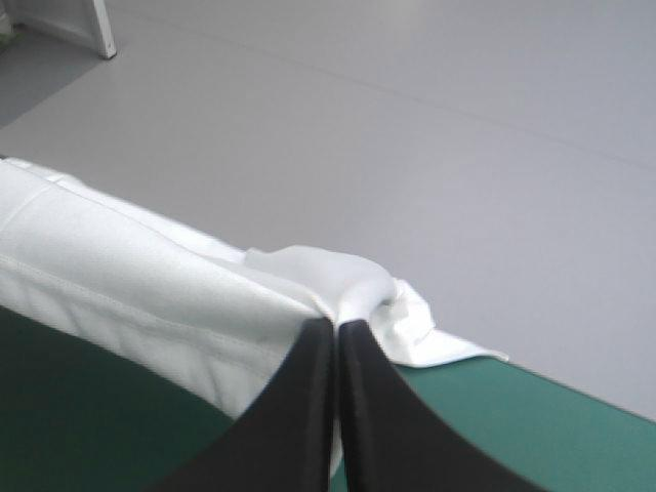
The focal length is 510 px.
| nearer to lens (the point at <603, 375> / the point at <309, 422>) | the point at <309, 422> |
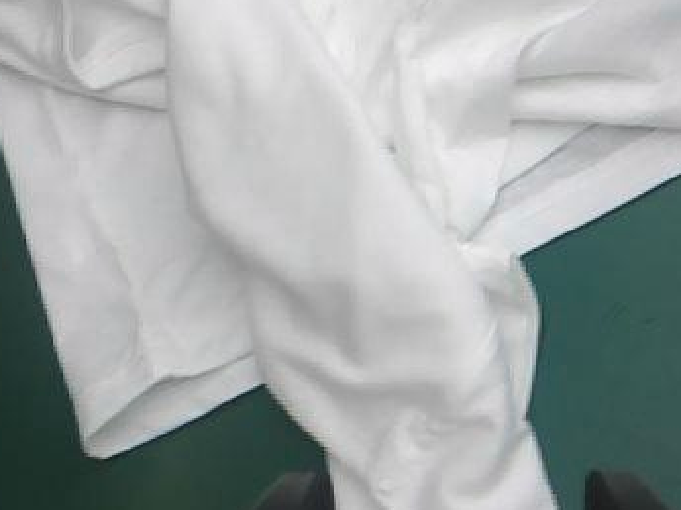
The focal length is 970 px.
| nearer to lens (the point at <583, 475> / the T-shirt at <322, 197>) | the point at <583, 475> |
